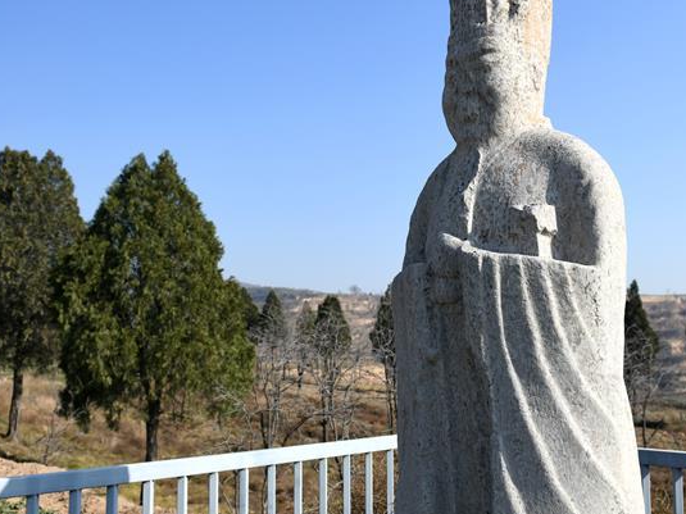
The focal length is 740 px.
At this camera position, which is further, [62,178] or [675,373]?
[675,373]

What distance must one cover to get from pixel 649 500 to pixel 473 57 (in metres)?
3.47

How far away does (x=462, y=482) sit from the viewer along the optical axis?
8.95 feet

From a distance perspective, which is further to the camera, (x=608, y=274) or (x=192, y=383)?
(x=192, y=383)

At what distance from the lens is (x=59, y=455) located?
18.4 metres

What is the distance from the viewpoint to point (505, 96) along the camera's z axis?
2.98 m

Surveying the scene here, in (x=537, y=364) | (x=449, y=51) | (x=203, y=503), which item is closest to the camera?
(x=537, y=364)

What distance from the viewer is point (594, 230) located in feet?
8.77

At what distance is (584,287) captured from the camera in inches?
102

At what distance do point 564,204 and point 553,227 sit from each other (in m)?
0.10

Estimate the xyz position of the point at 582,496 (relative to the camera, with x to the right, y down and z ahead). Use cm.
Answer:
(79, 79, 242)

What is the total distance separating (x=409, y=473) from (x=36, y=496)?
78.2 inches

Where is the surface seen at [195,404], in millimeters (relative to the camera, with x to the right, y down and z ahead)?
(-3588, 3606, 18375)

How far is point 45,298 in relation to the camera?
21.1 metres

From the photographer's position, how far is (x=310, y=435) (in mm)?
22148

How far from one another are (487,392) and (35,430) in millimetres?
21364

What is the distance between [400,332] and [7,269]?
20.1 m

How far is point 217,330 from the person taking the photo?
60.5 feet

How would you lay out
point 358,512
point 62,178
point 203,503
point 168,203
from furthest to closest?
point 62,178
point 168,203
point 203,503
point 358,512

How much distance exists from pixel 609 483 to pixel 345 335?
22200mm

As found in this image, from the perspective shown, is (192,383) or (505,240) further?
(192,383)

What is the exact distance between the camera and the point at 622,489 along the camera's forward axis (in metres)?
2.46

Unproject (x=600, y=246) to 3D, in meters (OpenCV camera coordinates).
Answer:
(0.93, -0.04, 2.66)
